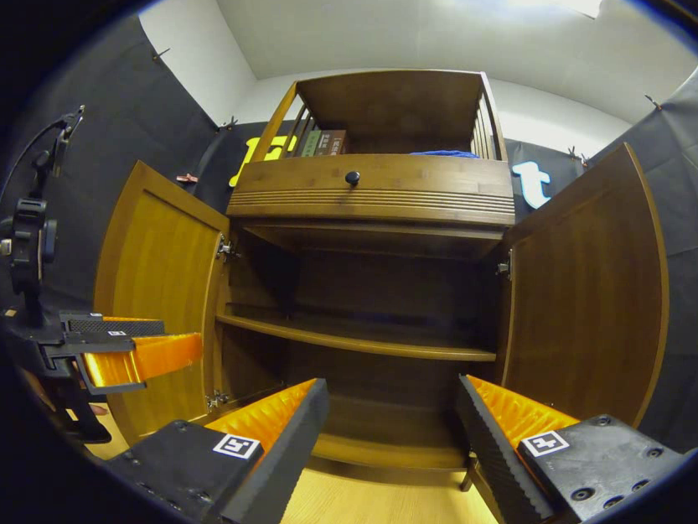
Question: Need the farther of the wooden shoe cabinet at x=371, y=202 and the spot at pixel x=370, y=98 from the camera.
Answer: spot at pixel x=370, y=98

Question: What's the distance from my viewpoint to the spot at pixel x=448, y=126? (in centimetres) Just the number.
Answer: 76.7

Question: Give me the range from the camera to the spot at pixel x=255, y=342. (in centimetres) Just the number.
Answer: 63.4

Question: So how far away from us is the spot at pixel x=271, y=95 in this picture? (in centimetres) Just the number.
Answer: 164.6

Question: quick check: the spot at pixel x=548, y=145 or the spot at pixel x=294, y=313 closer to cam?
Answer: spot at pixel x=294, y=313

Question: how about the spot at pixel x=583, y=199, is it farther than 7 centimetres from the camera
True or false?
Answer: True.

